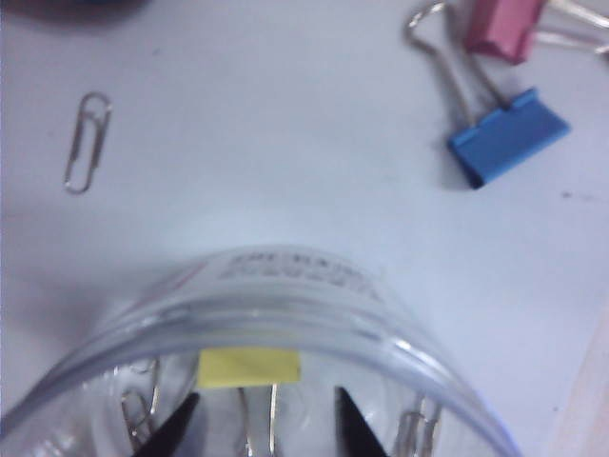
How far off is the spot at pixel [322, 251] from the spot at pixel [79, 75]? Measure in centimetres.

approx. 8.0 cm

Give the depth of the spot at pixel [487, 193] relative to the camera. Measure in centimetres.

approx. 12.2 cm

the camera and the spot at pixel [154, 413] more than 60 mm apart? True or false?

true

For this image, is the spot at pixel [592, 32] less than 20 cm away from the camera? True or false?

true

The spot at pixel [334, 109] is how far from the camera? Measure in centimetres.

approx. 11.8 cm

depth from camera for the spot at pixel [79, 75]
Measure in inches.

approx. 4.5 in

